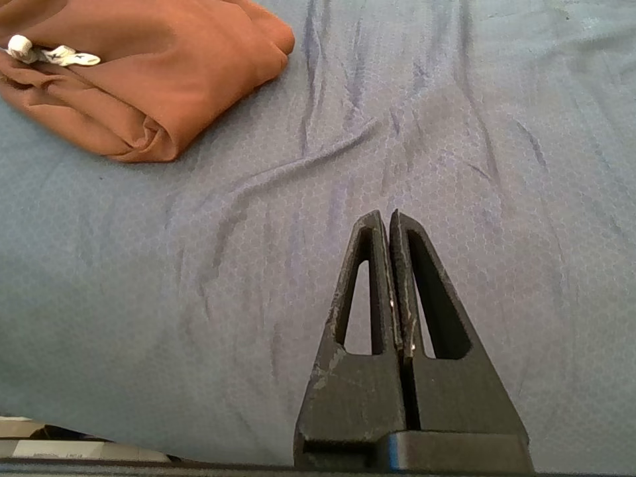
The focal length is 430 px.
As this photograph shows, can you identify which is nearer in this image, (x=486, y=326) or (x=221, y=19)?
(x=486, y=326)

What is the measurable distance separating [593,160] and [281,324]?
0.838ft

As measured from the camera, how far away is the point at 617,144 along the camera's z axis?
305 millimetres

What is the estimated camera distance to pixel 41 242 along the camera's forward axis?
12.43 inches

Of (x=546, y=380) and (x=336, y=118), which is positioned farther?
(x=336, y=118)

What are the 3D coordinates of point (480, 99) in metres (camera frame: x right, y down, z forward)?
(0.131, -0.113, 0.336)

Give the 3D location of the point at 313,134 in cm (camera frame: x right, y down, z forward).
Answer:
(-0.3, -8.1, 33.8)

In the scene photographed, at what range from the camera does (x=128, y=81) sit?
0.335m

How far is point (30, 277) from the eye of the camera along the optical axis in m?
0.312

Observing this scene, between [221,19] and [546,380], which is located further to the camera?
[221,19]

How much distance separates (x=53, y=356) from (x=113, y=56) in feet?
0.786

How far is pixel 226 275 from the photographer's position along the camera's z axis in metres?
0.289

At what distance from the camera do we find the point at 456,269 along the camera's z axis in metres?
0.278

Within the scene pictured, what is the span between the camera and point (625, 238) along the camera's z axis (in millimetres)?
276

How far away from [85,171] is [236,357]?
0.610 feet

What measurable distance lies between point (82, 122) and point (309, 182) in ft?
0.615

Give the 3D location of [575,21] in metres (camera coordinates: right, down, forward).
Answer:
(0.228, -0.193, 0.362)

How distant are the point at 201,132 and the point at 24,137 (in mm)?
147

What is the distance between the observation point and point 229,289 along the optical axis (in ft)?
0.945

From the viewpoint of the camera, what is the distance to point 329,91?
36.7 cm

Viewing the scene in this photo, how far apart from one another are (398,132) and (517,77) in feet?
0.372
